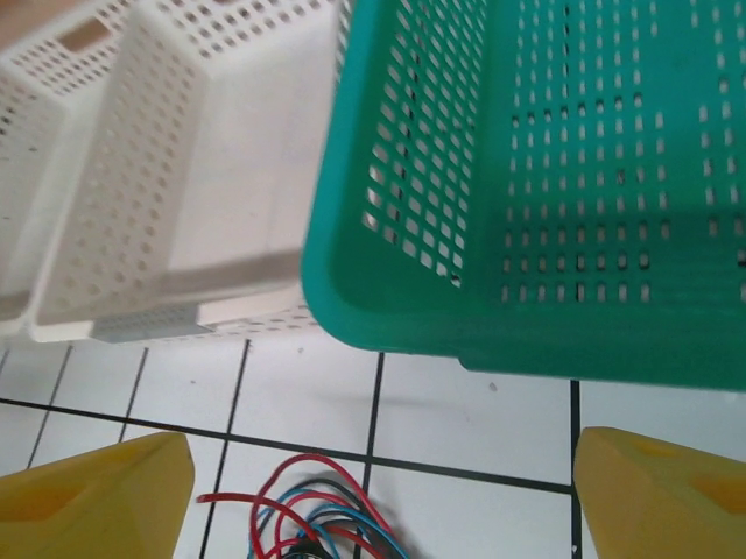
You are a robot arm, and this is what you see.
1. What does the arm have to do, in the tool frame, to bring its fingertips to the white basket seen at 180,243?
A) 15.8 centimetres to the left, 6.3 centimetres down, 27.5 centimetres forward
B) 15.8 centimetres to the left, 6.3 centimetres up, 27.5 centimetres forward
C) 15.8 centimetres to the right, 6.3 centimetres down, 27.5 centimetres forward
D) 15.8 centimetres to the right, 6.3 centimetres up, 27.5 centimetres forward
A)
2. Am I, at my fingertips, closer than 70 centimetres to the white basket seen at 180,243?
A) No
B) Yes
B)
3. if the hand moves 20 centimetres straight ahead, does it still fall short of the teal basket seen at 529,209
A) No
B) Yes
A)
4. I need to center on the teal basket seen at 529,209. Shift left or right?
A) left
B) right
B)
